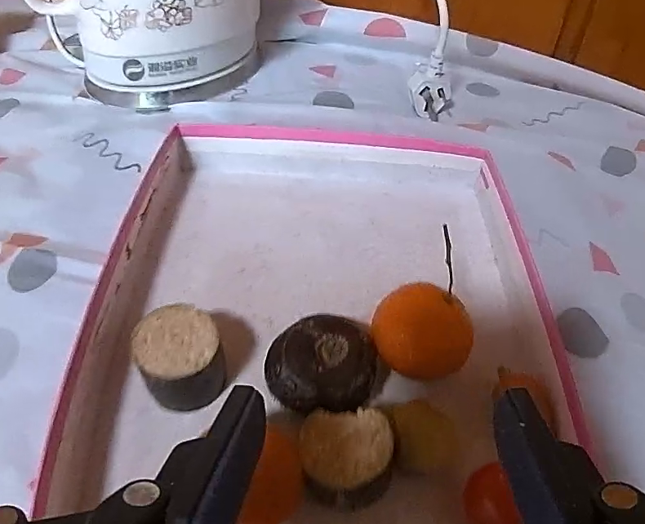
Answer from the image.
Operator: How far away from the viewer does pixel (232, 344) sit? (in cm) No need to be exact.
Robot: 21
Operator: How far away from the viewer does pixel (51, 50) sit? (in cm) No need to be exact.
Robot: 42
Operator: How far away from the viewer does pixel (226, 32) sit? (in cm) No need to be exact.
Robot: 34
